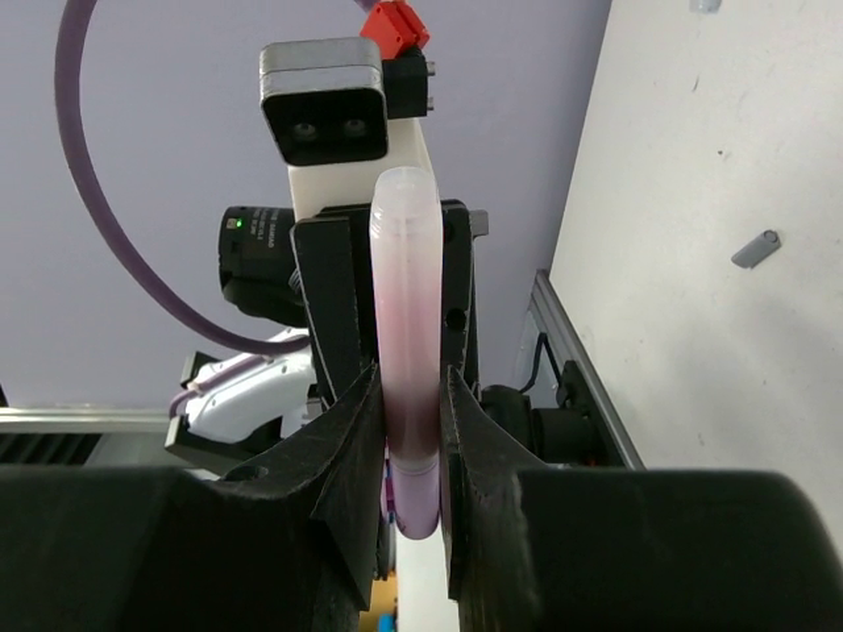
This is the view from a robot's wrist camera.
### How much jaw opening does the pink pen require in centimeters? Just the number.
1.4

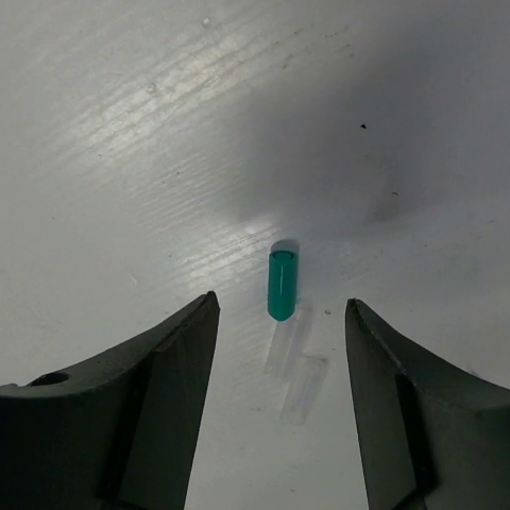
### How much jaw opening does the stubby teal plastic cap require in centimeters? Just the number.
1.3

